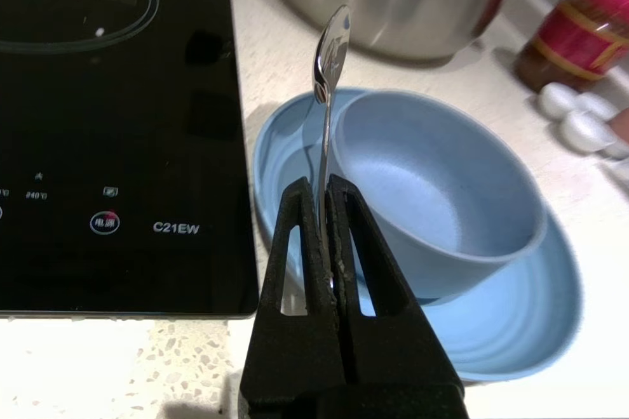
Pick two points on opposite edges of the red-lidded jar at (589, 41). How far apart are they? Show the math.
Real size ≈ 8.2 cm
Endpoints: (552, 10), (615, 62)
Apparent size = sqrt((615 - 552)^2 + (62 - 10)^2) = 82 px
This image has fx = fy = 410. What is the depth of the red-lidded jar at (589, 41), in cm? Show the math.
Depth = focal length * real size / apparent size = 410 * 8.2 / 82 = 41.0 cm
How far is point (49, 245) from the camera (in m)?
0.177
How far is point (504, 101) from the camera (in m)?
0.411
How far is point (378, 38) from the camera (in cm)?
37.7
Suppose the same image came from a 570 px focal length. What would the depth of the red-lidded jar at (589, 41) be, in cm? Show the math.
Depth = focal length * real size / apparent size = 570 * 8.2 / 82 = 57.0 cm
